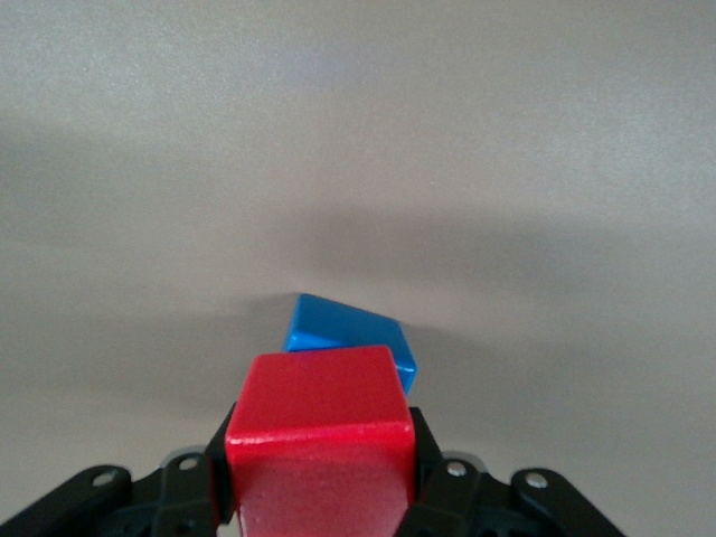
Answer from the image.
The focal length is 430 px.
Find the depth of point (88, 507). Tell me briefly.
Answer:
Along the camera's viewing axis, point (88, 507) is 9.8 centimetres out.
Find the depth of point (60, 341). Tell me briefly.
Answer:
Along the camera's viewing axis, point (60, 341) is 19.9 centimetres out.
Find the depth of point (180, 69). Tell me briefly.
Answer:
Along the camera's viewing axis, point (180, 69) is 17.4 centimetres out.
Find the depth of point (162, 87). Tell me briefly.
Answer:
Along the camera's viewing axis, point (162, 87) is 17.6 centimetres out.
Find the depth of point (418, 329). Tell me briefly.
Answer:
Along the camera's viewing axis, point (418, 329) is 20.8 centimetres out.
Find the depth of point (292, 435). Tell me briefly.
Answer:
Along the camera's viewing axis, point (292, 435) is 11.6 centimetres out.
